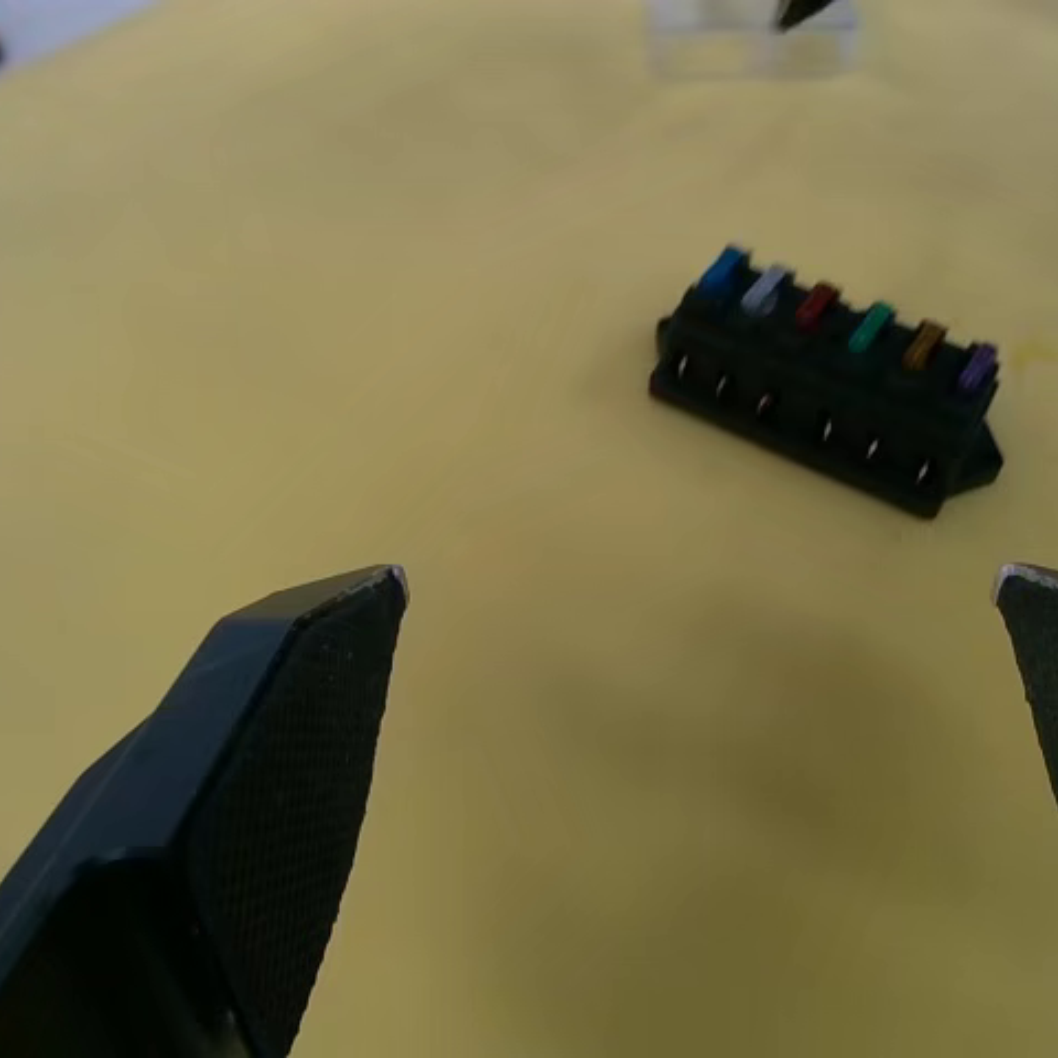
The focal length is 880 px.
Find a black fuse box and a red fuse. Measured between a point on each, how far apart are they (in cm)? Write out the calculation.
Black fuse box: pixel (856, 395), depth ≈ 23.8 cm
Red fuse: pixel (823, 296), depth ≈ 24.8 cm
Gap in the image plane ≈ 3.0 cm
Depth gap = 24.8 − 23.8 = 1.0 cm
Distance = √(gap in the image plane² + depth gap²) = √(3.0² + 1.0²) = 3.2 cm
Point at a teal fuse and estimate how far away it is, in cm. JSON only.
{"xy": [880, 314], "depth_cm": 24.4}
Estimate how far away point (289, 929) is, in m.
0.069
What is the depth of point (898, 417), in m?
0.235
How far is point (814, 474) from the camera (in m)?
0.255
